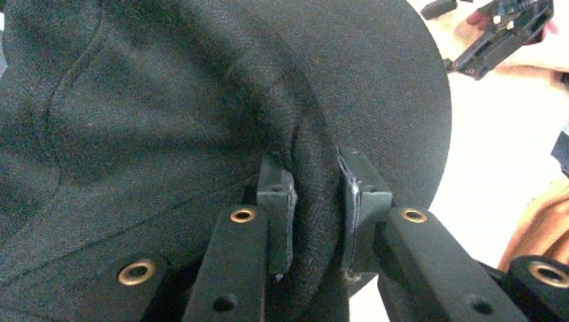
Is pixel [307, 200] at a shallower depth than pixel [124, 176]?
Yes
distance from camera to the black cap seen at [203, 101]?
I'd say 0.146 m.
What is the depth value of pixel [58, 121]?
Looks like 0.143 m.
Distance of pixel [126, 108] from the lens?
Approximately 0.149 m.
Along the viewing direction, how far away is pixel [324, 175]?
Estimated at 0.088 m.
Depth estimate for pixel [129, 213], please.
0.130 m or so.
Work out how far the black cap seen at [203, 101] is from pixel [124, 176].
About 0.055 m, straight-line.
